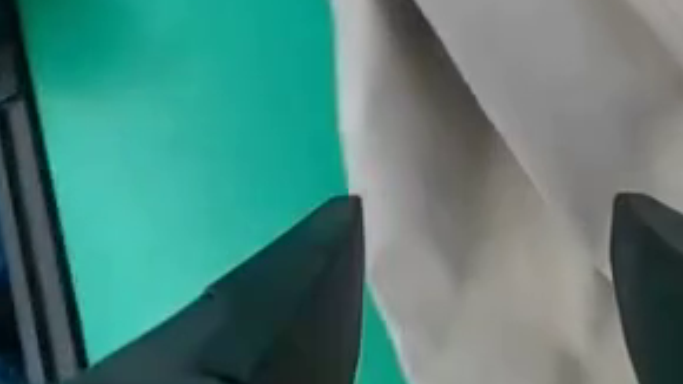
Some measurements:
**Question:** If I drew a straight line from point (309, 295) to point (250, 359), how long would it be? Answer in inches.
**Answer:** 0.5 inches

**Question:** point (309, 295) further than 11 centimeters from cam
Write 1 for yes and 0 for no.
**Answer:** 0

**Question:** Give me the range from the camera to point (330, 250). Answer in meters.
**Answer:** 0.084 meters

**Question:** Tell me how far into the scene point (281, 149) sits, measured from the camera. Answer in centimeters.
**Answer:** 20.9 centimeters

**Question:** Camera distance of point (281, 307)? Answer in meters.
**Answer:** 0.072 meters

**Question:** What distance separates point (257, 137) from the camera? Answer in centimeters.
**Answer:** 21.2 centimeters

